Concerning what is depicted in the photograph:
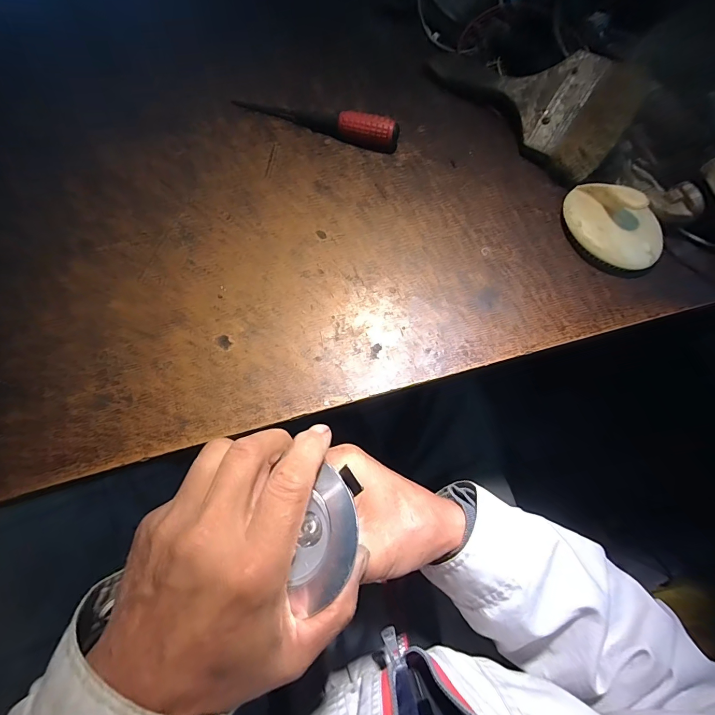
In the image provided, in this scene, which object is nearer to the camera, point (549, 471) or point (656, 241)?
point (656, 241)

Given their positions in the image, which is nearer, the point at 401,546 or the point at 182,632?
the point at 182,632

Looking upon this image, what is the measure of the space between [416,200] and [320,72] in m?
0.186

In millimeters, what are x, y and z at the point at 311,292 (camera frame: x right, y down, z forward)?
(-39, -55, 319)

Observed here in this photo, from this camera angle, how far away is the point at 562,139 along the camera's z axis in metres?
0.354

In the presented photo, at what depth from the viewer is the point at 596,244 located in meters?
0.331

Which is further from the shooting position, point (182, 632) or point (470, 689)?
point (470, 689)

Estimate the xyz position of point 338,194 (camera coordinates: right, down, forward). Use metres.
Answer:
(-0.018, -0.153, 0.353)

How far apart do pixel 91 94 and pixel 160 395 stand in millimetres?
324

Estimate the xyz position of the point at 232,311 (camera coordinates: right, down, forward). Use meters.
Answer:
(-0.102, -0.038, 0.310)

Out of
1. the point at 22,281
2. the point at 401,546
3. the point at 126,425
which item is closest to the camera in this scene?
the point at 401,546

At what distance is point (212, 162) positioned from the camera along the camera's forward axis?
1.168 feet

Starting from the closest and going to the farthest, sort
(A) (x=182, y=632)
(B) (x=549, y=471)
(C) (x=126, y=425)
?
1. (A) (x=182, y=632)
2. (C) (x=126, y=425)
3. (B) (x=549, y=471)

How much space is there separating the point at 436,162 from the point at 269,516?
1.146 feet

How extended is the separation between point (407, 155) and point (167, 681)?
1.374 feet

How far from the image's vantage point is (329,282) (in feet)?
1.057

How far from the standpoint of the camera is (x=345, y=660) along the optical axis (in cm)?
34.1

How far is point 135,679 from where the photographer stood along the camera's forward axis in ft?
0.525

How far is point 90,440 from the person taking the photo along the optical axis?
10.72 inches

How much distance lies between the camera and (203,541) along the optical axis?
170 mm

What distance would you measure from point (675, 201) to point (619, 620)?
0.360 meters

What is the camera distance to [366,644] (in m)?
0.346

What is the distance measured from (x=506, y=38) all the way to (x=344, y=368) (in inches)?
15.93
